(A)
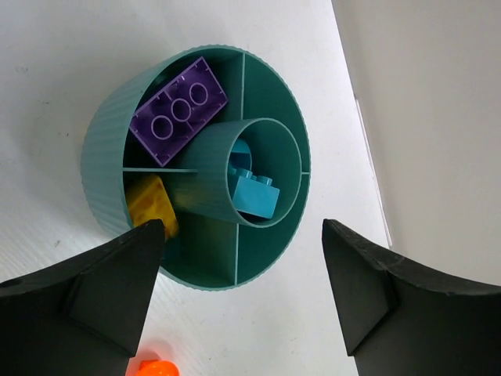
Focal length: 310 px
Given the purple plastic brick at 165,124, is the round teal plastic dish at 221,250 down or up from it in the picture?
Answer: Down.
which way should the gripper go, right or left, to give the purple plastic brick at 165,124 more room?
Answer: Right.
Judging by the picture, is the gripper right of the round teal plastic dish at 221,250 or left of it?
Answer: Right.
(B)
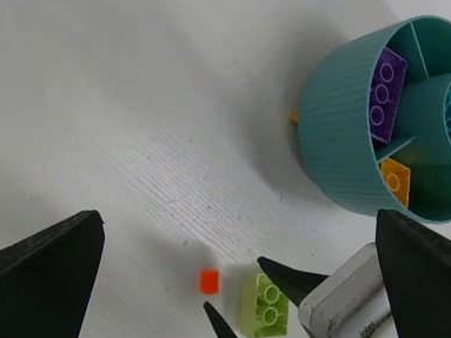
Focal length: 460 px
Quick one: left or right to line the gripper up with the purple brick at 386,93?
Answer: Right.
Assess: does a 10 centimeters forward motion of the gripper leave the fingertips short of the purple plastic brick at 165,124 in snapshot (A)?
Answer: No.
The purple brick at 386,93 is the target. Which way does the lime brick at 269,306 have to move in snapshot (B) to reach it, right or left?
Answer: Right.
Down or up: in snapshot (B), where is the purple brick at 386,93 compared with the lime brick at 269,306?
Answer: Up.
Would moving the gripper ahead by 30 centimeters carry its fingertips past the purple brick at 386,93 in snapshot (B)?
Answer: Yes.
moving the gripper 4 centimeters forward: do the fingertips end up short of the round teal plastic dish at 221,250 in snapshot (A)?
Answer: No.
